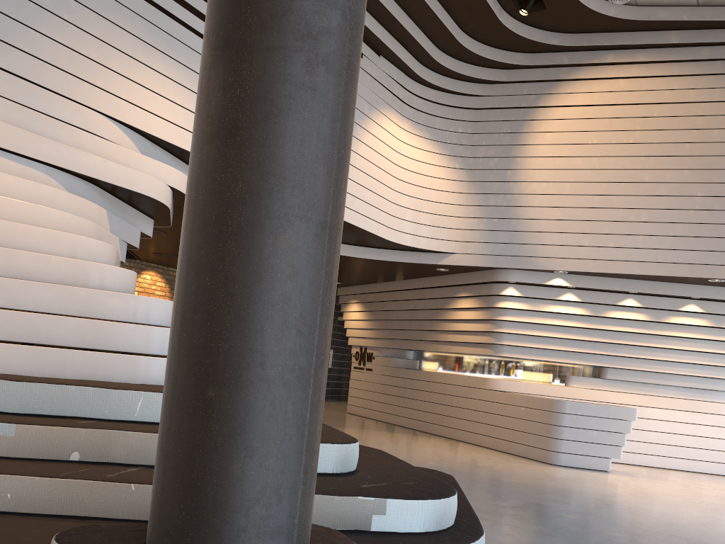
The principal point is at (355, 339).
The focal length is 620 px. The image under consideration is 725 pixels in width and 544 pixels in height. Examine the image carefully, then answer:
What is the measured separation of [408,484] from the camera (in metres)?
3.34

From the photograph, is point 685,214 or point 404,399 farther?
point 404,399

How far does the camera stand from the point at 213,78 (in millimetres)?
1363

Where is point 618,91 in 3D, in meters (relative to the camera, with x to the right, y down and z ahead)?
(3.63, -3.42, 8.60)

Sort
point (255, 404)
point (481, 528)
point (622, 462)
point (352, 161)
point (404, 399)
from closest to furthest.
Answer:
point (255, 404) → point (481, 528) → point (352, 161) → point (622, 462) → point (404, 399)

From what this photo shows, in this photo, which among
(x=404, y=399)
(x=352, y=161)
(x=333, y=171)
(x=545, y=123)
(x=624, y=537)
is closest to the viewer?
(x=333, y=171)

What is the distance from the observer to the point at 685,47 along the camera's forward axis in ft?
27.3

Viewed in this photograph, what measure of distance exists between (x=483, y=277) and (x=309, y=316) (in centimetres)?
838

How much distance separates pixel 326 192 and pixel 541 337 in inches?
340

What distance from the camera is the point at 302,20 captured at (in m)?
1.33

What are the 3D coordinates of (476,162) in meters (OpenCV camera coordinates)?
(1.79, -2.61, 9.21)

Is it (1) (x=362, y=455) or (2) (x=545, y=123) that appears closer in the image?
(1) (x=362, y=455)

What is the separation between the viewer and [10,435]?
9.52 ft

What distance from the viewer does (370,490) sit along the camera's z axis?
3.06 meters

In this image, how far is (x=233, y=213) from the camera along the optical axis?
131 centimetres

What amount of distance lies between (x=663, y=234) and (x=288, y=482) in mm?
8363

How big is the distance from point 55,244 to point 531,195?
268 inches

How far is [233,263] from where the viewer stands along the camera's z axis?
1.31 m

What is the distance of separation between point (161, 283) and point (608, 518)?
8.94 meters

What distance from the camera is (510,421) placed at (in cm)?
938

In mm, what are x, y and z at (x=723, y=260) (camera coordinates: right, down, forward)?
(4775, -1026, 8084)

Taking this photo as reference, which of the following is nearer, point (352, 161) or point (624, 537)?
point (624, 537)

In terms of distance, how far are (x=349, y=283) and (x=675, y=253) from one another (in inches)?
252
